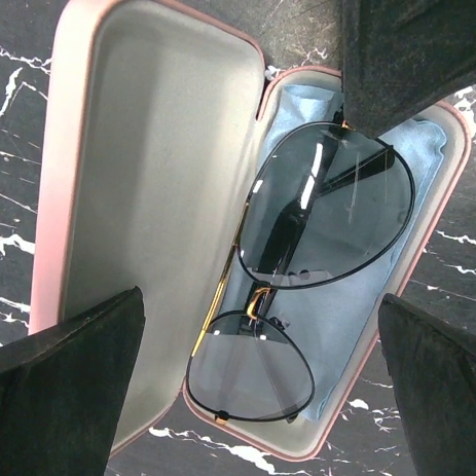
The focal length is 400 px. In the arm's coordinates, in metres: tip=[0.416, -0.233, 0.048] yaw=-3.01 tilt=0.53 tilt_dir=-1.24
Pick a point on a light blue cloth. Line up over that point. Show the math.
Light blue cloth: pixel (324, 318)
Where the gripper would land: (260, 286)
Error right in the image ~ 0.025 m
Error up in the image ~ -0.013 m
Image right, in the arm's axes = (cos(yaw), sin(yaw)) = (cos(-3.01), sin(-3.01)) = (-0.991, -0.131)
Image up, in the arm's axes = (-sin(yaw), cos(yaw)) = (0.131, -0.991)
Move = error right * image right + error up * image up = 0.025 * (-0.991, -0.131) + (-0.013) * (0.131, -0.991) = (-0.026, 0.010) m
Target = tip + move = (0.416, -0.233) + (-0.026, 0.010) = (0.390, -0.223) m
Length of the move = sqrt((-0.026)**2 + 0.010**2) = 0.028 m
Lined up already (within 0.02 m)? 0.028 >= 0.02, so no
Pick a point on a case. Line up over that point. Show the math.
Case: pixel (161, 110)
Where the gripper would land: (260, 286)
Error right in the image ~ -0.023 m
Error up in the image ~ 0.067 m
Image right, in the arm's axes = (cos(yaw), sin(yaw)) = (cos(-3.01), sin(-3.01)) = (-0.991, -0.131)
Image up, in the arm's axes = (-sin(yaw), cos(yaw)) = (0.131, -0.991)
Move = error right * image right + error up * image up = -0.023 * (-0.991, -0.131) + 0.067 * (0.131, -0.991) = (0.032, -0.063) m
Target = tip + move = (0.416, -0.233) + (0.032, -0.063) = (0.448, -0.296) m
Length of the move = sqrt(0.032**2 + (-0.063)**2) = 0.071 m
Lined up already (within 0.02 m)? 0.071 >= 0.02, so no
